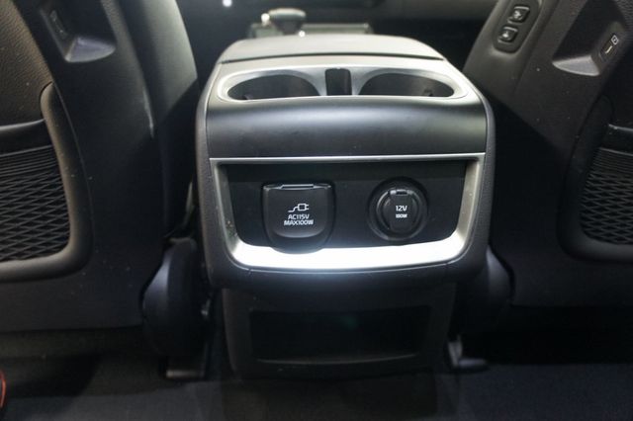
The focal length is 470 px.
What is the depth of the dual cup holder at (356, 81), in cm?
41.0
